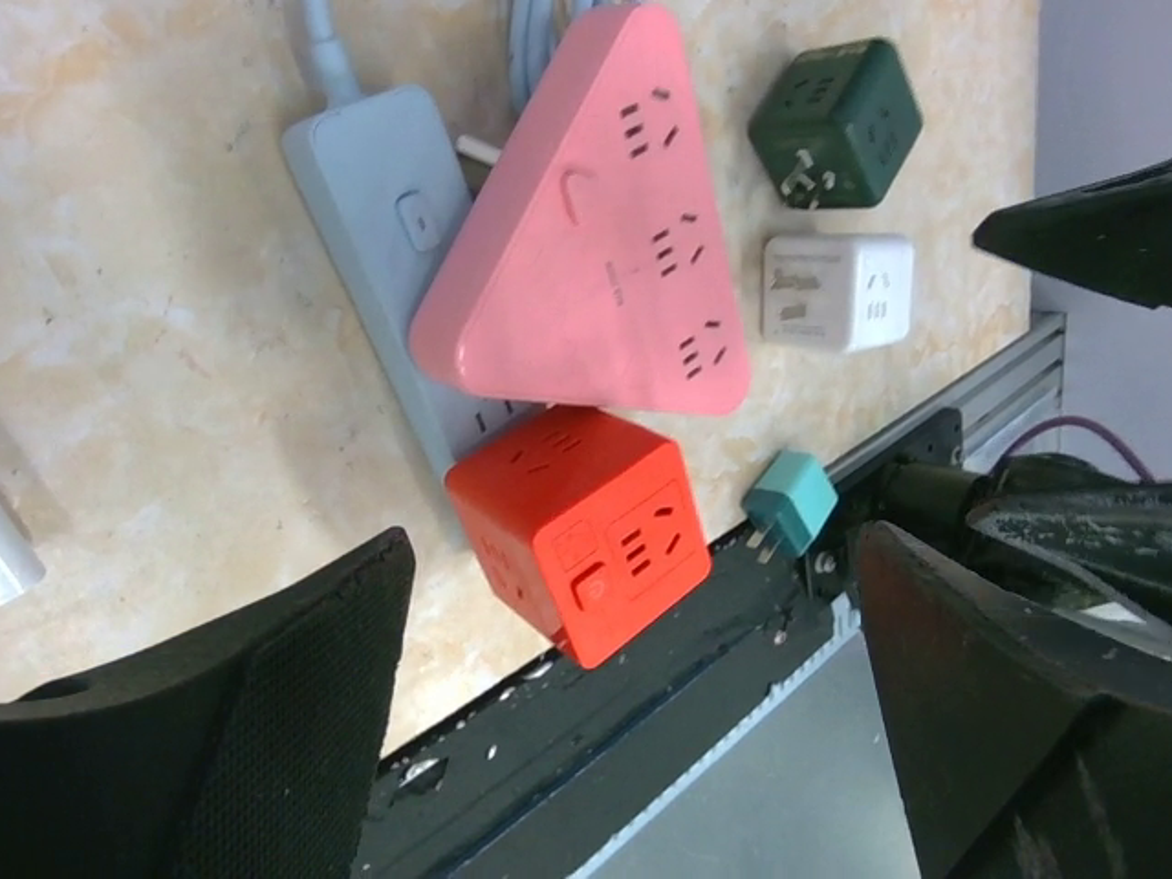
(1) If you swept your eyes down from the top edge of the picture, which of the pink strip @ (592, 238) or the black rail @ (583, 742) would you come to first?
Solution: the pink strip
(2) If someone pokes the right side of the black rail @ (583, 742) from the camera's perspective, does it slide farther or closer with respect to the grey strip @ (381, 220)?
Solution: closer
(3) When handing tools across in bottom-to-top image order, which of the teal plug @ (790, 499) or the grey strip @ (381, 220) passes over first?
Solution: the teal plug
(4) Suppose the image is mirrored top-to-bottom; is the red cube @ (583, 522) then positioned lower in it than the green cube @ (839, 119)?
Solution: no
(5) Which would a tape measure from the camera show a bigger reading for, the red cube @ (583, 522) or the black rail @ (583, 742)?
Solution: the black rail
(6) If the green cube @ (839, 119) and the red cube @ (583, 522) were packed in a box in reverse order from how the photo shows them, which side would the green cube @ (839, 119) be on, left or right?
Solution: left
